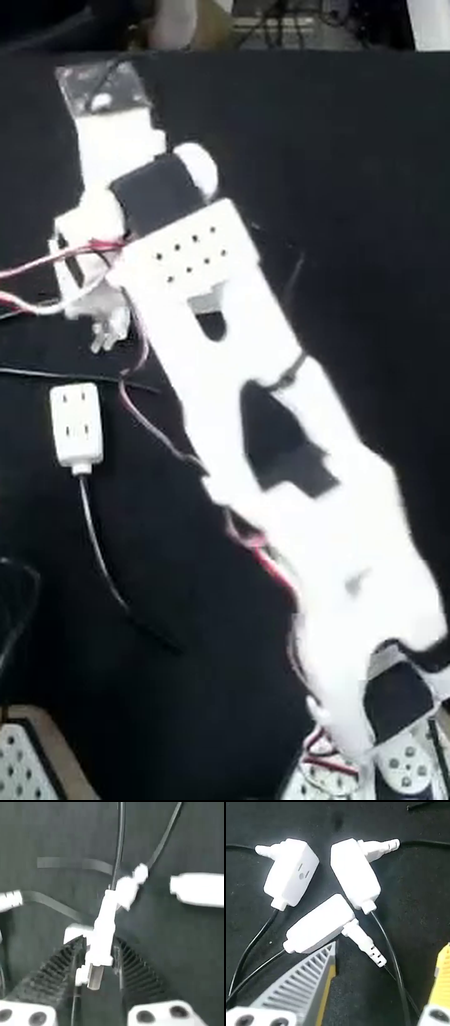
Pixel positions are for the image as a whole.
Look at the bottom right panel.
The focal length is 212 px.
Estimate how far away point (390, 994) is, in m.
0.155
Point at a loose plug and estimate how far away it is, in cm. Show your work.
Position in the image: (364, 942)
Edge pixels: (347, 924), (380, 967)
Apparent size = sqrt((380 - 347)^2 + (967 - 924)^2) = 54 px
Physical size ≈ 3.9 cm
Depth = focal length * physical size / apparent size = 212 * 3.9 / 54 = 15.3 cm
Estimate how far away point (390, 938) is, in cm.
16.5
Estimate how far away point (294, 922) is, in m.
0.179
